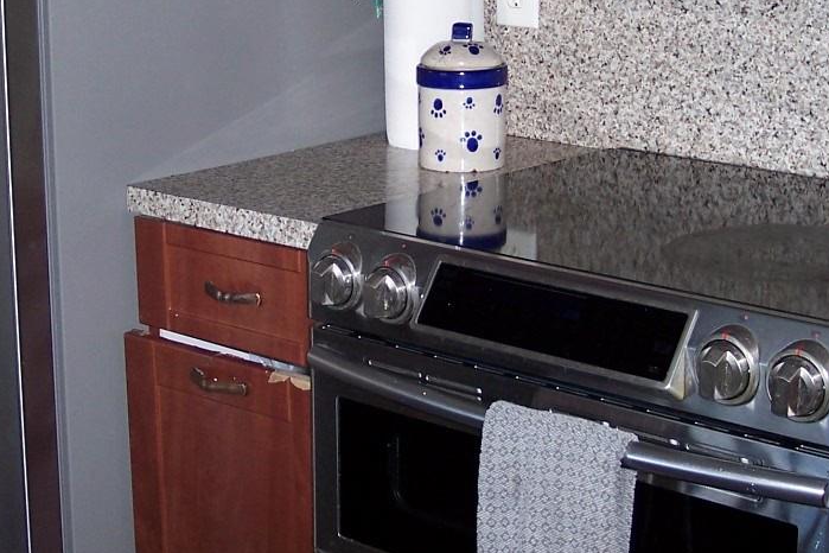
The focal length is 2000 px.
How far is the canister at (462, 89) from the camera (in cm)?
278.7
